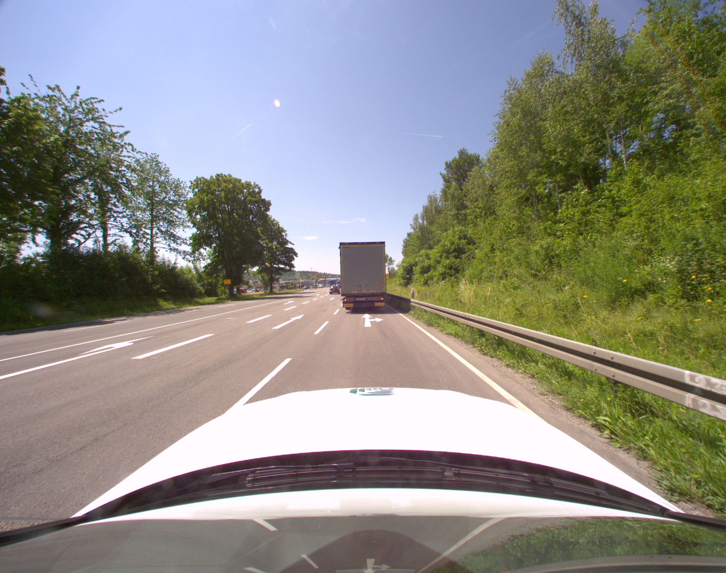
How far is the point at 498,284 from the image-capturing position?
14445 millimetres

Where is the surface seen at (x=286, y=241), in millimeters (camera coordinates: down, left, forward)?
(-10015, 18856, 63058)

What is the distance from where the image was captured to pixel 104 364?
5.64 meters

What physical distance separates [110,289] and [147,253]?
13.8ft

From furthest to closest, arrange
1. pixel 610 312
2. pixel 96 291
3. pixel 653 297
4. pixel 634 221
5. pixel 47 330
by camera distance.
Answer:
pixel 96 291, pixel 47 330, pixel 634 221, pixel 610 312, pixel 653 297

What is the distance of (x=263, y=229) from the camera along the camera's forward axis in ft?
138

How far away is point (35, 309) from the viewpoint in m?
16.3

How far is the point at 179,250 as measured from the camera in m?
32.8

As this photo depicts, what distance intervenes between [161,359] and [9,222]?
22255mm

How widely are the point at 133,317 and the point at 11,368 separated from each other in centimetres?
1193

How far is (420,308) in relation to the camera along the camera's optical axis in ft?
39.8

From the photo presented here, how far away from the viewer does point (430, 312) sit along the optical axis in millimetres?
10615

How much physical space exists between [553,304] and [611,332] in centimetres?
258

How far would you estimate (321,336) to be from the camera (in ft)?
27.6

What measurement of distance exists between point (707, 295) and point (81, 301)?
30794 mm

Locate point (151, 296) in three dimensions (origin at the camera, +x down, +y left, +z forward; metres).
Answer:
(1.10, 21.54, 27.01)

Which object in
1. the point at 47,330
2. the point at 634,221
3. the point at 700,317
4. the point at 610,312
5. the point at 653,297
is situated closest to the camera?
the point at 700,317

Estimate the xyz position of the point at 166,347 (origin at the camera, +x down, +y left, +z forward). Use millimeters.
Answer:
(1652, 5388, 7255)

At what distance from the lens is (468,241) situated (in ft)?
74.8

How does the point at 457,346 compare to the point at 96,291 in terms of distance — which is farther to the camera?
the point at 96,291

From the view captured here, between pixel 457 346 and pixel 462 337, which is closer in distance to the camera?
pixel 457 346

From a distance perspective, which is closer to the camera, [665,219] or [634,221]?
[665,219]

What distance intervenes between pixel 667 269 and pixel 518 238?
10.2m
